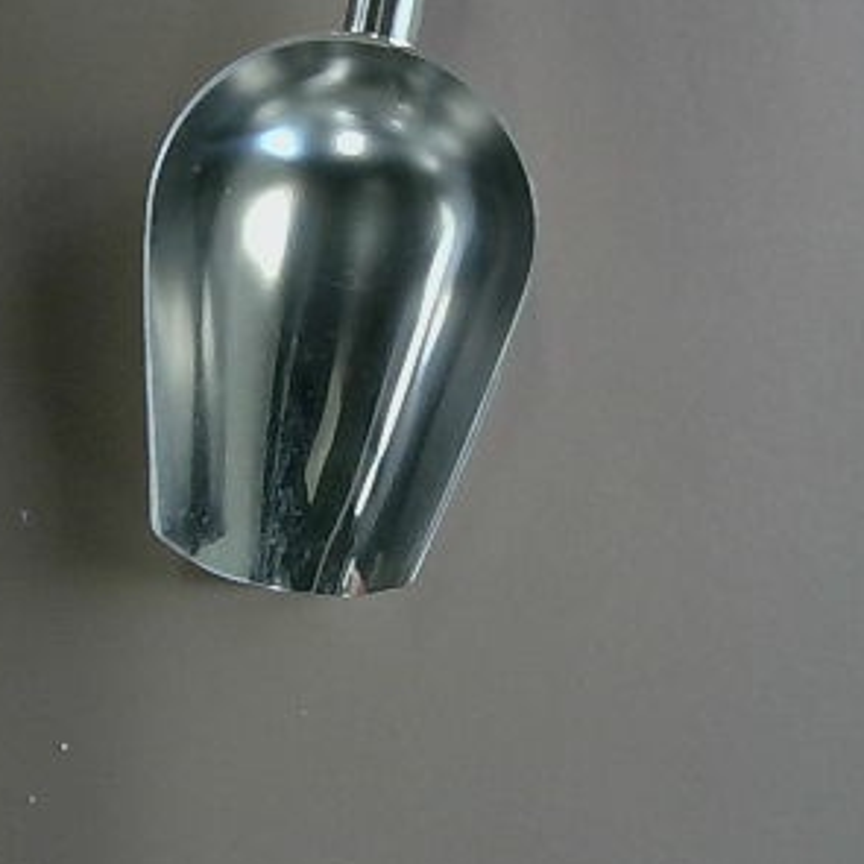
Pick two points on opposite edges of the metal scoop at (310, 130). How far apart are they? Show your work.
Physical size ≈ 8.1 cm
Endpoints: (171, 130), (505, 130)
Size in pixels = 505 - 171 = 334 px
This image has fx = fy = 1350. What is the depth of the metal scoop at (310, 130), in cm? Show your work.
Depth = focal length × physical size / size in pixels = 1350 × 8.1 / 334 = 32.7 cm
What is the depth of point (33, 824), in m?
0.363
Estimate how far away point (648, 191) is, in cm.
37.5
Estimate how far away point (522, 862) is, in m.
0.369
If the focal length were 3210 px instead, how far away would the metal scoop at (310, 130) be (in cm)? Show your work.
Depth = focal length × physical size / size in pixels = 3210 × 8.1 / 334 = 77.8 cm
